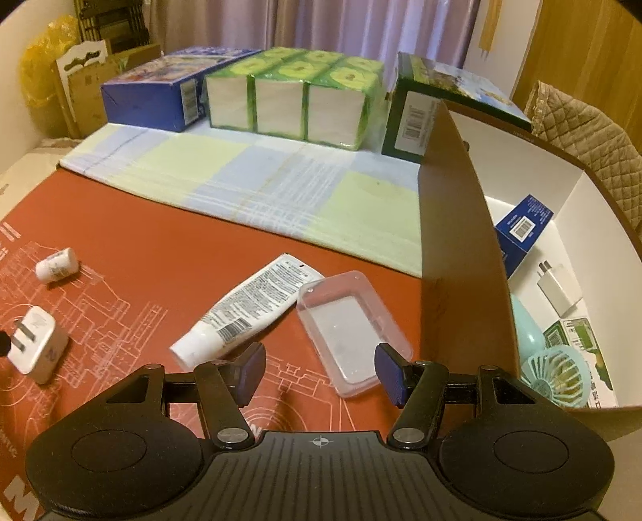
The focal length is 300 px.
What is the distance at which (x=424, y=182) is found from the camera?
1.086ft

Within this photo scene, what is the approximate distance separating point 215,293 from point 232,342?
0.200 feet

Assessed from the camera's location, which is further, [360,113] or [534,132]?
[534,132]

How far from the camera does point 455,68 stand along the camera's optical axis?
1.432 ft

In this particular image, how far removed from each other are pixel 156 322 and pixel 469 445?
0.24 meters

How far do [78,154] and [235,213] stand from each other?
37.2 centimetres

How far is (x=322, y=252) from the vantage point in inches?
11.18

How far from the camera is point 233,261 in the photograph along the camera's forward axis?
0.27 metres

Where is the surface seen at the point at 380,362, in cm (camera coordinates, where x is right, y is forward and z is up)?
(2.5, 11.9, -3.5)

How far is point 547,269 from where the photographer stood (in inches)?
10.90

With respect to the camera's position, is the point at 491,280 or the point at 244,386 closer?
the point at 244,386

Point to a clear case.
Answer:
(352, 332)

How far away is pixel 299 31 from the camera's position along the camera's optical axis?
1061mm

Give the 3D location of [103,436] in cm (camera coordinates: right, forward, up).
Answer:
(-4.8, 4.7, -3.5)

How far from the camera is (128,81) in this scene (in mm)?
365

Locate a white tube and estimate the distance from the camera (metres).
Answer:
[248,308], 0.224 metres

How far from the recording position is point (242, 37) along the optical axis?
1.15 metres

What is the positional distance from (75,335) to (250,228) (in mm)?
204

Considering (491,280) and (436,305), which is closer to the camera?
(491,280)

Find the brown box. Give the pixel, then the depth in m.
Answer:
(456, 260), 0.188 m
